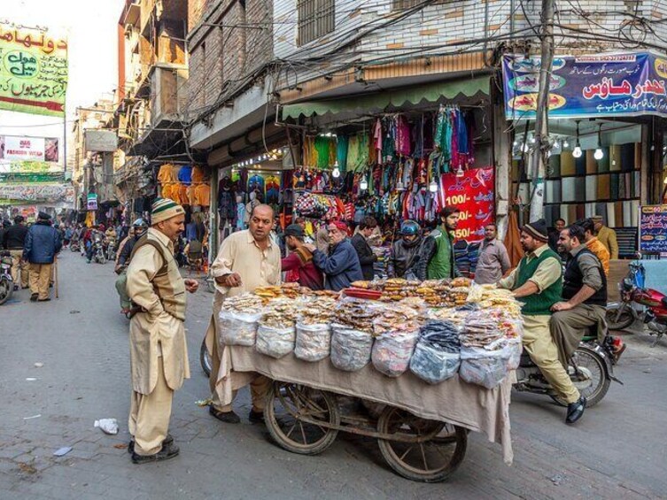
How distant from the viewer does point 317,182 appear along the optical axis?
10.7 metres

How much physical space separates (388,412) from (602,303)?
2652 mm

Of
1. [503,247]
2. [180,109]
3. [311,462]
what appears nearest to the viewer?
[311,462]

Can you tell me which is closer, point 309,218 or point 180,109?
point 309,218

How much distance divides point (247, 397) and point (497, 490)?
258 cm

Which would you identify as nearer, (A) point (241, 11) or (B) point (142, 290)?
(B) point (142, 290)

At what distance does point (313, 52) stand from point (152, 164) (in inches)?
513

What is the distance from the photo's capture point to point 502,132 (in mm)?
8988

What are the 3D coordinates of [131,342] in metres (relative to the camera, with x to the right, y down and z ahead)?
(-1.45, 0.67, 3.77)

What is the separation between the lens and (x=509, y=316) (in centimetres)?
388

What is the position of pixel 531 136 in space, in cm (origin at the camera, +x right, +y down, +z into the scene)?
(337, -193, 912)

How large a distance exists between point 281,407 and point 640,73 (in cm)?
715

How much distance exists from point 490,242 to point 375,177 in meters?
3.25

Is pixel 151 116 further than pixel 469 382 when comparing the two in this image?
Yes

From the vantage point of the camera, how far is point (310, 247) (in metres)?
5.15

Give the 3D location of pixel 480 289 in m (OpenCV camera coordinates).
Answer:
(1.28, 0.35, 4.65)

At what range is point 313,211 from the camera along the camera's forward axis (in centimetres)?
1042

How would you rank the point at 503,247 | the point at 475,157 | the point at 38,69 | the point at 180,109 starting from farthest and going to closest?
the point at 180,109 > the point at 38,69 > the point at 475,157 > the point at 503,247

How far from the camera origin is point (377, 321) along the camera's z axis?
3566mm

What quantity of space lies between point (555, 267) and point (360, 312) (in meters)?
2.14

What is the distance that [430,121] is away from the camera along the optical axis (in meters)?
9.36

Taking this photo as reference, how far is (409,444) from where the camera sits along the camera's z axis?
380 cm

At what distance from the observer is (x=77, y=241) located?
3652cm
